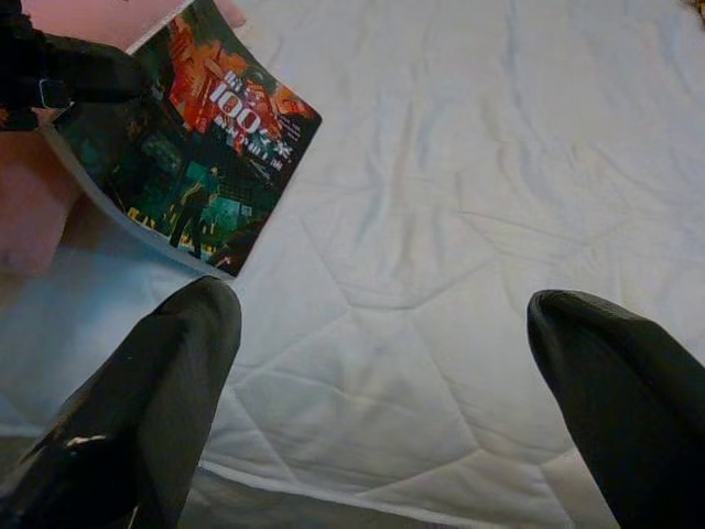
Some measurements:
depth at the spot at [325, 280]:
28.5 centimetres
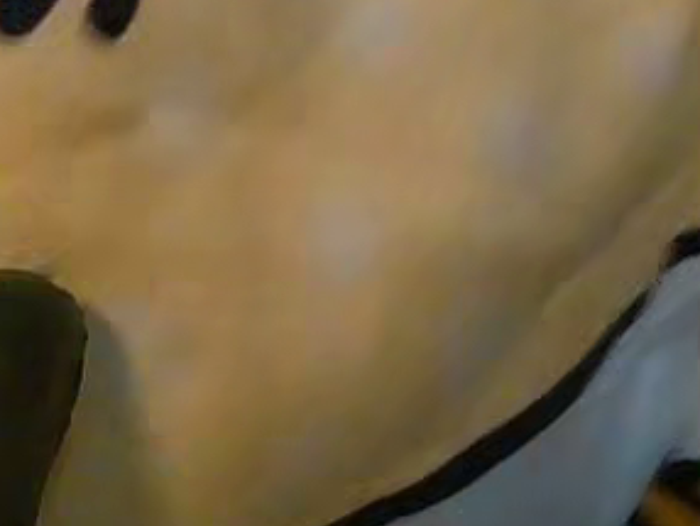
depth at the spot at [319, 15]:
11.0 centimetres
